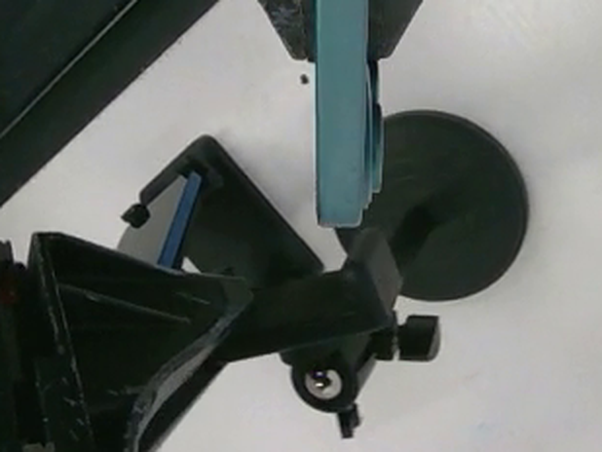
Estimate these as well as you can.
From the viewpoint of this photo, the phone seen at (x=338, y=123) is 12.0 cm away.
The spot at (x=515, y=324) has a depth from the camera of 44.8 cm.
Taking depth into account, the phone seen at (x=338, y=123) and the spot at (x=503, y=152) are 30.0 cm apart.
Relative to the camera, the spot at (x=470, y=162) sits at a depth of 40.5 cm.
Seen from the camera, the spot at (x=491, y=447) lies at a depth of 48.8 cm.
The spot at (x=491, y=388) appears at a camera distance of 47.1 cm.
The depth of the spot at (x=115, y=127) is 49.0 cm.
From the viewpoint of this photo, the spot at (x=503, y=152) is 40.1 cm away.
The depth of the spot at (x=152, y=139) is 48.4 cm.
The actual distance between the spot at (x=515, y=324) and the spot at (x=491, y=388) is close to 4.8 cm.
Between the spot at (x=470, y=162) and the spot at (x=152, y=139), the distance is 20.1 cm.
